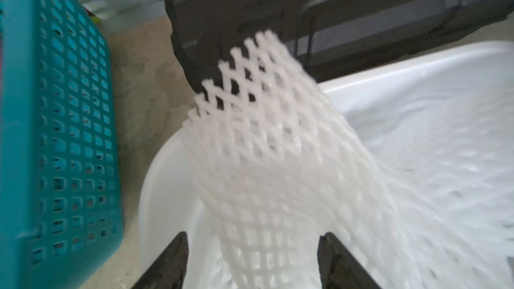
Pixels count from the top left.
How far are you from the teal basket at pixel (x=57, y=223)? Measure from the fingertips.

The teal basket at pixel (x=57, y=223) is 106 millimetres away.

Left or right: which way must the jaws travel to line up with the white tray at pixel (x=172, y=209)?

Easy: left.

What forward distance along the gripper's pointing direction separates the fingertips from the white tray?

That'd be 37 millimetres.

